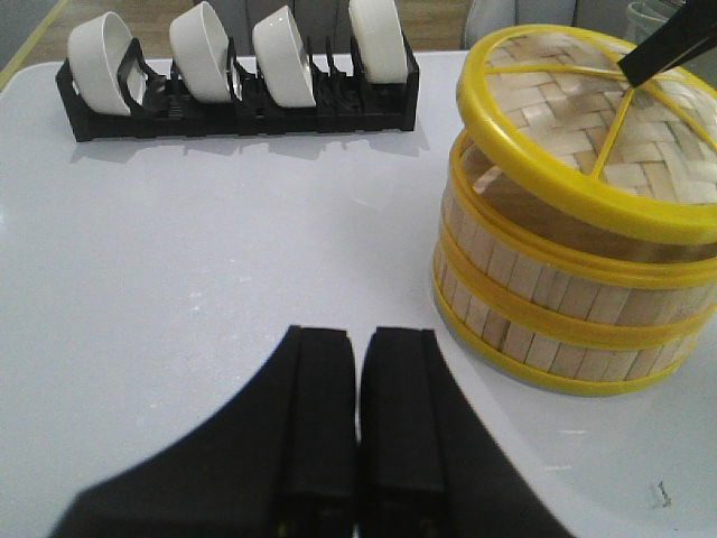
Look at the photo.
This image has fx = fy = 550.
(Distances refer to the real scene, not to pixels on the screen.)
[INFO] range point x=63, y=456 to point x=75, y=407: 37 mm.
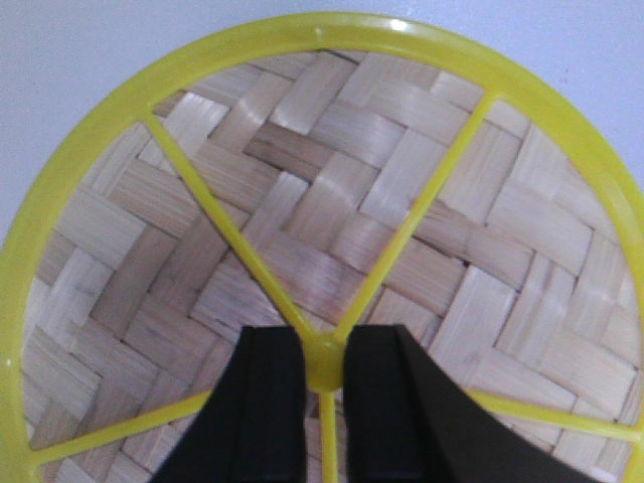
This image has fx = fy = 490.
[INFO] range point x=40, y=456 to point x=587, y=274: 160 mm.
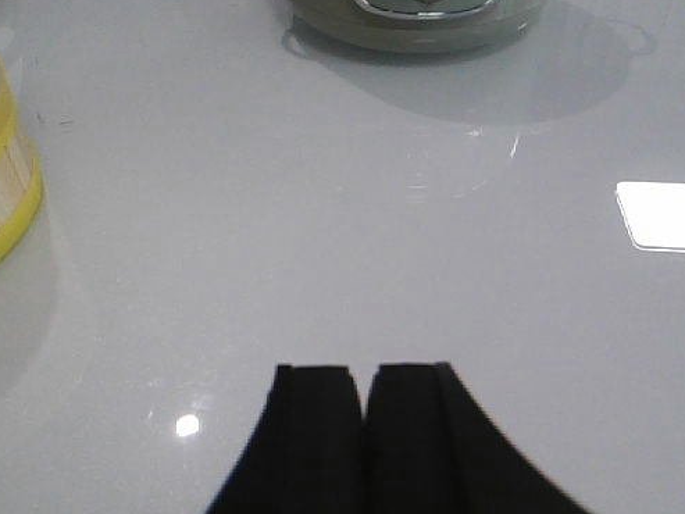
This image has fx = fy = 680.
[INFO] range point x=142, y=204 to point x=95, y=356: 120 mm.
